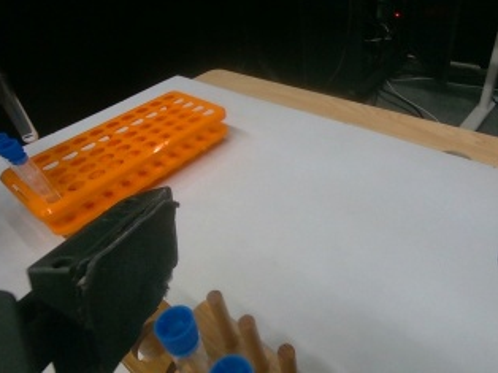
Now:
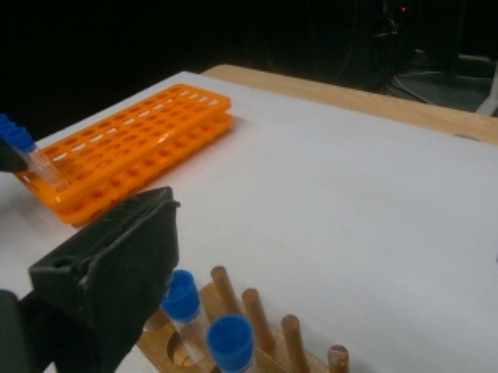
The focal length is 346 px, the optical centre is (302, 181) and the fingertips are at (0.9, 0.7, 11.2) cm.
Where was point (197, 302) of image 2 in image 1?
[196, 338]
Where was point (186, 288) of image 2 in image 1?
[186, 324]
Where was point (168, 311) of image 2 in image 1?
[168, 347]
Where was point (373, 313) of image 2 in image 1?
[366, 333]
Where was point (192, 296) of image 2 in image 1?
[191, 333]
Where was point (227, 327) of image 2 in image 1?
[227, 368]
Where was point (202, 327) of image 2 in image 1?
[200, 359]
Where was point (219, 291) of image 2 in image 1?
[215, 316]
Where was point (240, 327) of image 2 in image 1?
[240, 367]
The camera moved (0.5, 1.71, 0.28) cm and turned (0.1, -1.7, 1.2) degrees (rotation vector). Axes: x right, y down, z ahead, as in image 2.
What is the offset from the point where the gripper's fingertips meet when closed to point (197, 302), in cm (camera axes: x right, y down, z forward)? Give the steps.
In image 1: (196, 338)
Lens distortion: small
Corrected for the turn = (196, 338) rotated by (-0.1, 1.7, -1.2) degrees = (210, 339)
Disparity in y = 339 - 302 = 37 px
Pixels from centre = 339 - 181 = 158 px
Depth = (focal length · move down - pixels from centre · move ahead) / disparity = (346 · 1.71 - 158 · 0.28) / 37 = (591.66 - 44.24) / 37 = 547.42 / 37 = 14.8 cm
Right of the camera = (x - centre x) · depth / focal length = (197 - 302) · 14.8 / 346 = -4.5 cm
Down from the camera = (y - centre y) · depth / focal length = (302 - 181) · 14.8 / 346 = 5.2 cm
From the fingertips = (right, down, depth) - fingertips = (-4.5, 5.2, 14.8) - (0.9, 0.7, 11.2) = (-5.4, 4.5, 3.6) cm
Would the fingertips close on that exact spot? no
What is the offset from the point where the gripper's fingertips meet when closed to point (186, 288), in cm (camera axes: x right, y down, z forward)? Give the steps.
In image 1: (186, 324)
Lens distortion: small
Corrected for the turn = (186, 324) rotated by (-0.1, 1.7, -1.2) degrees = (200, 326)
Disparity in y = 326 - 288 = 38 px
Pixels from centre = 326 - 181 = 145 px
Depth = (focal length · move down - pixels from centre · move ahead) / disparity = (346 · 1.71 - 145 · 0.28) / 38 = (591.66 - 40.6) / 38 = 551.06 / 38 = 14.5 cm
Right of the camera = (x - centre x) · depth / focal length = (186 - 302) · 14.5 / 346 = -4.9 cm
Down from the camera = (y - centre y) · depth / focal length = (288 - 181) · 14.5 / 346 = 4.5 cm
From the fingertips = (right, down, depth) - fingertips = (-4.9, 4.5, 14.5) - (0.9, 0.7, 11.2) = (-5.8, 3.8, 3.3) cm
Would the fingertips close on that exact spot? no
